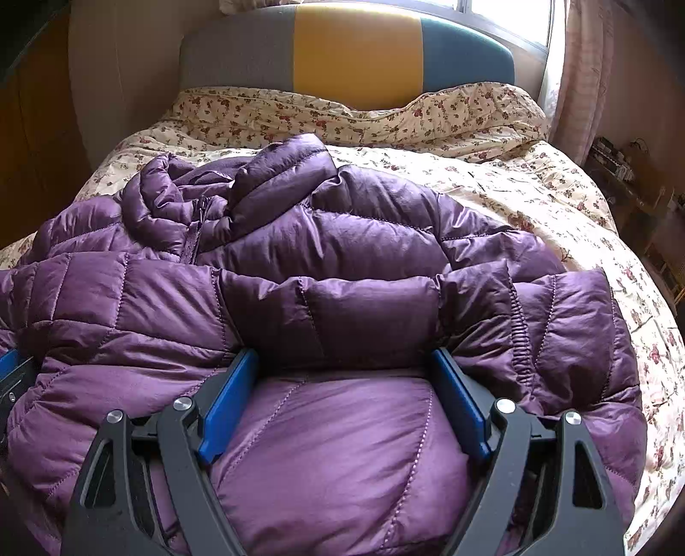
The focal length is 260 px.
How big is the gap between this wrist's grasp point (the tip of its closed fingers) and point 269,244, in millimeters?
69

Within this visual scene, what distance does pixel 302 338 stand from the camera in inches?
4.15

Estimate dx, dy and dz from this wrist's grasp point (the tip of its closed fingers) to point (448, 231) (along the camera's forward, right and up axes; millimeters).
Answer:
(16, 62, 69)

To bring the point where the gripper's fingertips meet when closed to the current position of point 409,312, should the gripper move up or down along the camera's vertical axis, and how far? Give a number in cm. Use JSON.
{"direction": "up", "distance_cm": 2.6}

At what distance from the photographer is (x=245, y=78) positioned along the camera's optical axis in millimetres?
537

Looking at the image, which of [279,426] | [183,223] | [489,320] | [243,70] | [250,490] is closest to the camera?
[250,490]

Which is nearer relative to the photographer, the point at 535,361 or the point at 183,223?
the point at 535,361

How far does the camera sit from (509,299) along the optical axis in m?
0.102

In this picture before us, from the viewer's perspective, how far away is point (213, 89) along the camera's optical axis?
20.92 inches

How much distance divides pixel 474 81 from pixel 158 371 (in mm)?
982

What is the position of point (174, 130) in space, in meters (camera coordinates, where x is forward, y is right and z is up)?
(0.506, -0.447, 0.417)

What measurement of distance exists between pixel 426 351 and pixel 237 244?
4.35 inches

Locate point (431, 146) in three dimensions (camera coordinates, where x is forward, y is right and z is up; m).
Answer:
(0.656, 0.261, 0.407)

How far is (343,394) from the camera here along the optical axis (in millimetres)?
95

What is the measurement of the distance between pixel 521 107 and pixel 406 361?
36.95 inches

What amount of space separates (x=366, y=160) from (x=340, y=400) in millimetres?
382

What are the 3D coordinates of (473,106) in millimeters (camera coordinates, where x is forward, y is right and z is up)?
(595, 407, 556)

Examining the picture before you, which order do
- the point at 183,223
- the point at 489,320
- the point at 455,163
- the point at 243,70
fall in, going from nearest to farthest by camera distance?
the point at 489,320 < the point at 183,223 < the point at 455,163 < the point at 243,70

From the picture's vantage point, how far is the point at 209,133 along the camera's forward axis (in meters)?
0.597

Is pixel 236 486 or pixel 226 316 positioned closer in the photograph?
pixel 236 486

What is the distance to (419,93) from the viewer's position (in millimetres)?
594

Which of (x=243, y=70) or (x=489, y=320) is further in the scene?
(x=243, y=70)

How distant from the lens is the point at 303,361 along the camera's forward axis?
0.357 ft

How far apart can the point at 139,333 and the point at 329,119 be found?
2.190ft

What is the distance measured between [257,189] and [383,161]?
0.324 metres

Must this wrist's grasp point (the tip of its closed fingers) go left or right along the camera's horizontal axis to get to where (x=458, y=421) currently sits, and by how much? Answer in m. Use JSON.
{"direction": "right", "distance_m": 0.039}

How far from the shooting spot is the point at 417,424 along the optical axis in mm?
79
